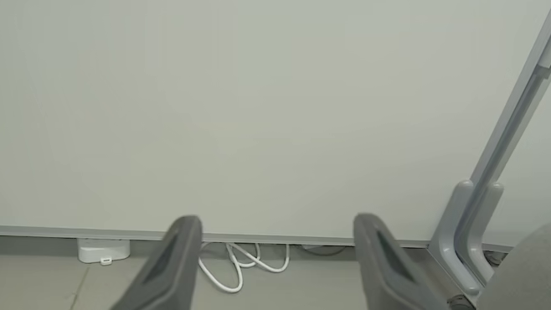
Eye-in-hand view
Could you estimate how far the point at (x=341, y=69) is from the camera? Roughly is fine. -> The camera is 68 cm from the point at (x=341, y=69).
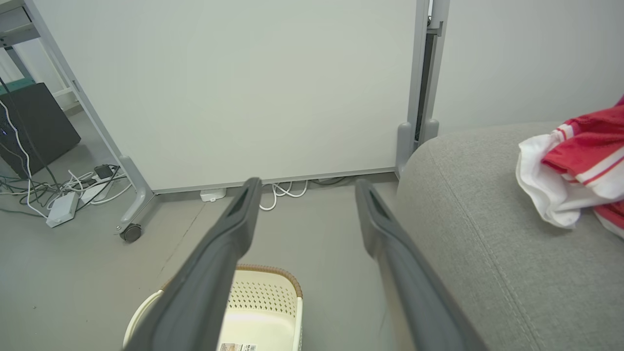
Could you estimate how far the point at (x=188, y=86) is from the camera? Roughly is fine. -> The camera is 67 cm from the point at (x=188, y=86).
